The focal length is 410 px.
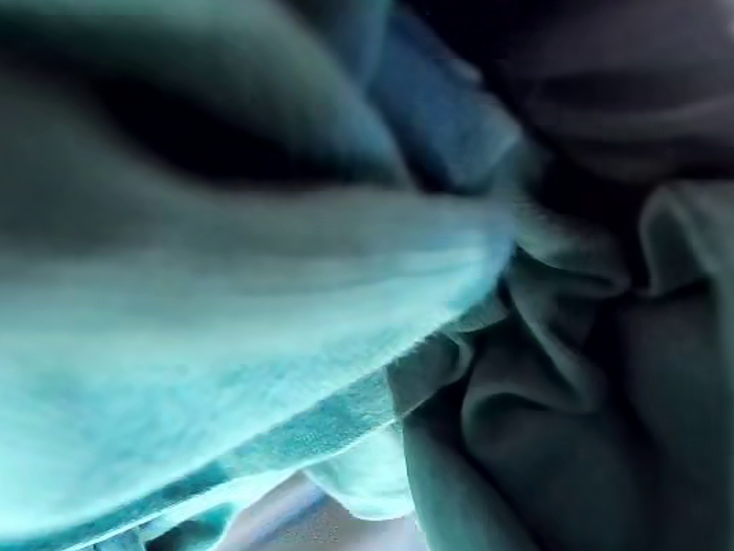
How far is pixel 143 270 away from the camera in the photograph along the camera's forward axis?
0.129 feet

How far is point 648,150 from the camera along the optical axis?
0.06 metres

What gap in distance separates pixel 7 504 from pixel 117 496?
0.42 inches

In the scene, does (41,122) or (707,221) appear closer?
(41,122)

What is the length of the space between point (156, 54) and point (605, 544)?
8.3cm

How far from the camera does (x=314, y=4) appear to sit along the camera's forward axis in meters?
0.05

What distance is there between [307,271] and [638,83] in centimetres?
5.0

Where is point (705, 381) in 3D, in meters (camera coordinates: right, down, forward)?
(0.043, 0.014, 0.056)

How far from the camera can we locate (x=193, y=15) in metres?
0.04

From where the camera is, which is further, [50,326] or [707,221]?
[707,221]

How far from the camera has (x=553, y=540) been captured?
65mm

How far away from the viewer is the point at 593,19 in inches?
2.02

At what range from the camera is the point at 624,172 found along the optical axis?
65 millimetres

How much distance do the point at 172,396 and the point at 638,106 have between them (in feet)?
0.23

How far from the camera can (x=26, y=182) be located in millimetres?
36

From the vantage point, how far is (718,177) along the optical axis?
64 millimetres

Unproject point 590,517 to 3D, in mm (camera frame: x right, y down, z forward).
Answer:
(32, 35, 62)

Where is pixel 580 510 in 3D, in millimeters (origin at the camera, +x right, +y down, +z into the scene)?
(31, 34, 63)

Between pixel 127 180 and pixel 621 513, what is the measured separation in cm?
7.5
